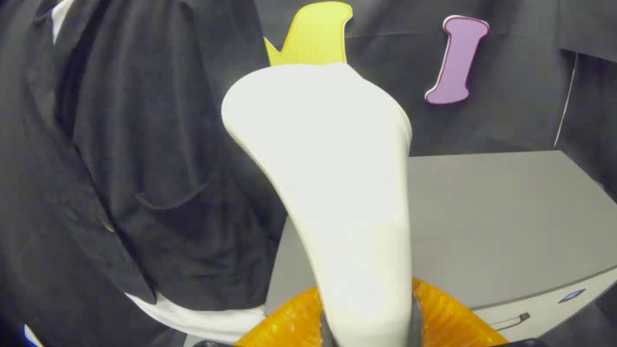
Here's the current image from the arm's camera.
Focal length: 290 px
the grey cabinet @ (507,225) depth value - 11.6 inches
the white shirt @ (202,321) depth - 15.9 inches
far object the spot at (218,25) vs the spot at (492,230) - The spot at (492,230)
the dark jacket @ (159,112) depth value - 9.4 inches
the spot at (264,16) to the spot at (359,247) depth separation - 17.0 inches
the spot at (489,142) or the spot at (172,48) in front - The spot at (172,48)
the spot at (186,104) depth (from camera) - 9.3 inches
